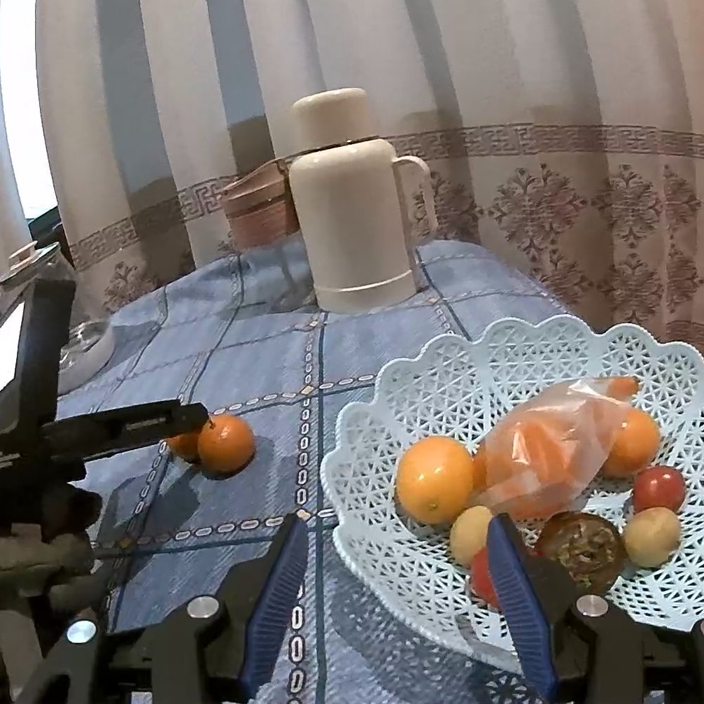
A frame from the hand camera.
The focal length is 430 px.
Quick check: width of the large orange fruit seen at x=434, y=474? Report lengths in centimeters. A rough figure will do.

4 cm, roughly.

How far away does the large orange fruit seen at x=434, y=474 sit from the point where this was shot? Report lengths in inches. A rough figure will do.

About 7 in.

